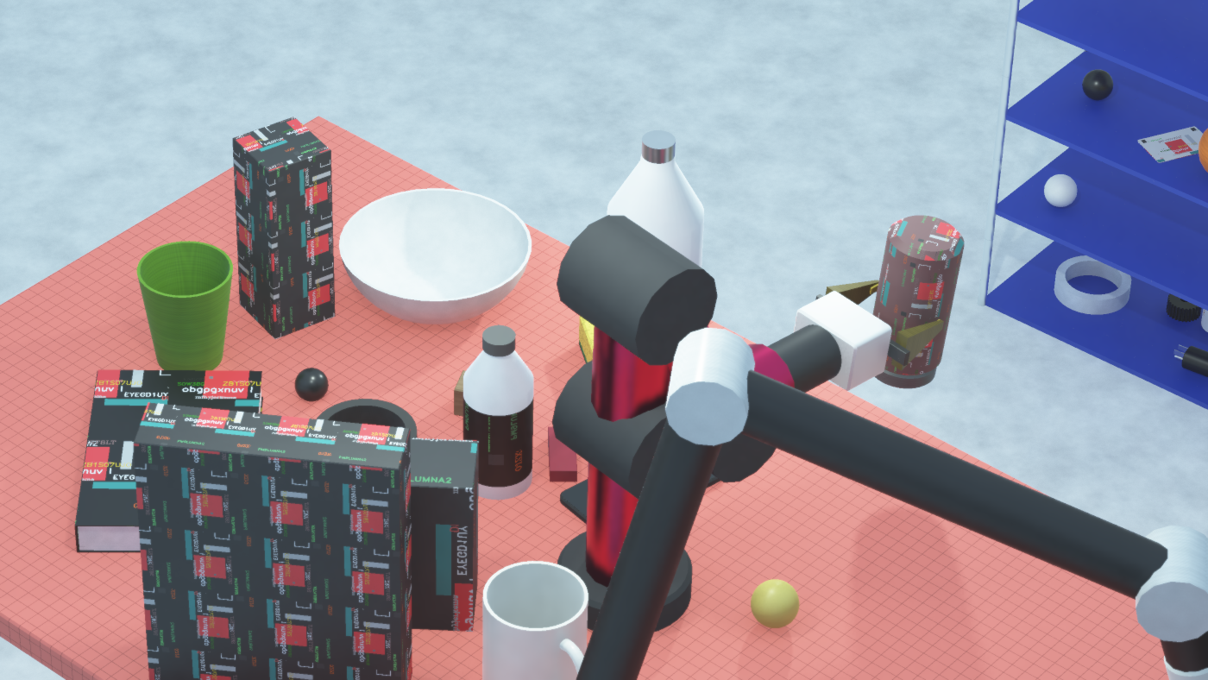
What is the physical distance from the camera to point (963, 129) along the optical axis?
16.988ft

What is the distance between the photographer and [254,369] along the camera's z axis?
348.3 cm

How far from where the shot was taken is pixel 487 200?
11.831 ft

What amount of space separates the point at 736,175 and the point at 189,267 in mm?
1701

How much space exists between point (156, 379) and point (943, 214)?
1835 mm

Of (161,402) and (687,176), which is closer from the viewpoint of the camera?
(161,402)

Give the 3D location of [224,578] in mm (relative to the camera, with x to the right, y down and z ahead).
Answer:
(-315, 198, 3036)

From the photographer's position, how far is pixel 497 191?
197.92 inches

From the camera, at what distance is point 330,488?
2962 mm

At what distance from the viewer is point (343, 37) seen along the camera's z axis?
5.327m

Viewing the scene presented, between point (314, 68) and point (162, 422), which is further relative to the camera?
point (314, 68)

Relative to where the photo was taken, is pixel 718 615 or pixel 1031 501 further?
pixel 718 615

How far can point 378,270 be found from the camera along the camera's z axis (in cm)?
359.1

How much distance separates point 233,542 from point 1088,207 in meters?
2.014

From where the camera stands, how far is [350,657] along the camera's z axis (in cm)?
307.2

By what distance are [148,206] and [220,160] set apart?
143 millimetres

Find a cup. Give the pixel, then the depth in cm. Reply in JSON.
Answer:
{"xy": [186, 303], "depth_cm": 340.4}

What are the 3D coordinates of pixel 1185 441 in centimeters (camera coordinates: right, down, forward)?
(73.8, 12.8, 462.7)

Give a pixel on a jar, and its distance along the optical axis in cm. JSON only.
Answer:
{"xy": [918, 290], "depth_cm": 328.0}
